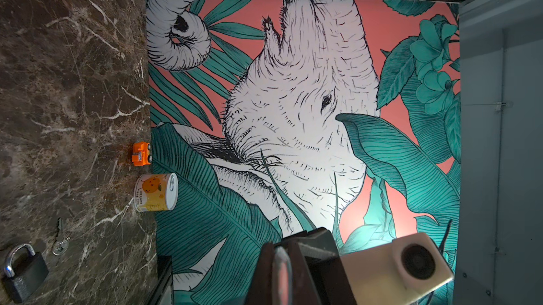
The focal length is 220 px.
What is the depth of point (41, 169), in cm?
24.7
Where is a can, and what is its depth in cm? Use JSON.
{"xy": [155, 187], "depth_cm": 45.0}
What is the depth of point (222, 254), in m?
0.65
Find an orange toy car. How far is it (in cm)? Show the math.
Position in the image: (142, 149)
Opposite edges: (139, 142), (142, 165)
Span in the image = √((142 − 139)² + (165 − 142)²) = 23 px
Physical span ≈ 4.4 cm
Distance = focal length × physical span / span in the image = 220 × 4.4 / 23 = 42.1 cm
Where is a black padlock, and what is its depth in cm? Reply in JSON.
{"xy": [23, 279], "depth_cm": 21.5}
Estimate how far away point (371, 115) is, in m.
0.69
